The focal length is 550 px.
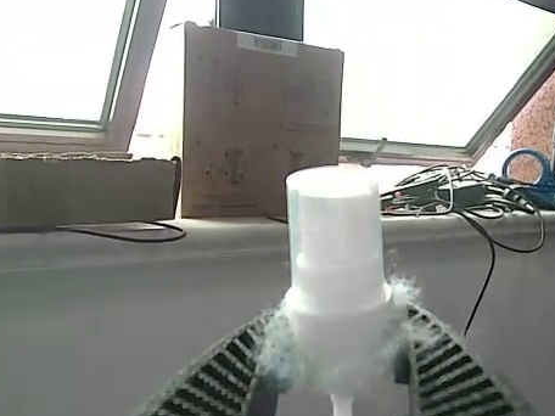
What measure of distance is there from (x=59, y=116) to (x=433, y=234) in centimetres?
52.6

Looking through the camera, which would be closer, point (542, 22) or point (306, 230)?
point (306, 230)

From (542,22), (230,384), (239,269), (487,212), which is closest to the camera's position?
(230,384)

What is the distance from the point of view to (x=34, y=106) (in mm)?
764

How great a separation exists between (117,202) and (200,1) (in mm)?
334

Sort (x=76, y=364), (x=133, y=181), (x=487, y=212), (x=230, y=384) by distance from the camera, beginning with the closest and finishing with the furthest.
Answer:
(x=230, y=384)
(x=133, y=181)
(x=76, y=364)
(x=487, y=212)

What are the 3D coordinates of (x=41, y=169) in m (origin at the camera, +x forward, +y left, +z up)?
(0.398, 0.163, 0.026)

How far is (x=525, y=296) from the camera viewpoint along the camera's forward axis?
31.01 inches

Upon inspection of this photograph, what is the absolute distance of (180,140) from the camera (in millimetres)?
498

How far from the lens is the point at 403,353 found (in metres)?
0.111

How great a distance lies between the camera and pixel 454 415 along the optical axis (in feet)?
0.295

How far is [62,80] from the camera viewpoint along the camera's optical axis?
76.6 cm

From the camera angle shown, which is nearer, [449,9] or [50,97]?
[50,97]

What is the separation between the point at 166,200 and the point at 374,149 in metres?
0.614

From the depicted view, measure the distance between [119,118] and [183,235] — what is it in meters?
0.372

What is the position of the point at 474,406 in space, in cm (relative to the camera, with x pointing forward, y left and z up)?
(9.1, -3.4, -3.4)

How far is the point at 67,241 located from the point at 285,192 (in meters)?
0.207

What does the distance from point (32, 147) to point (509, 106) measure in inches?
34.18

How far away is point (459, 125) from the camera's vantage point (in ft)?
3.550

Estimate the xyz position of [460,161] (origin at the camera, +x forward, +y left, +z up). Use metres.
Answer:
(1.109, -0.375, 0.096)

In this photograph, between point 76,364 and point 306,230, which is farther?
point 76,364

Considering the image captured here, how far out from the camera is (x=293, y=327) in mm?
118

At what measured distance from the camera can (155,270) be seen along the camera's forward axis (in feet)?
1.634
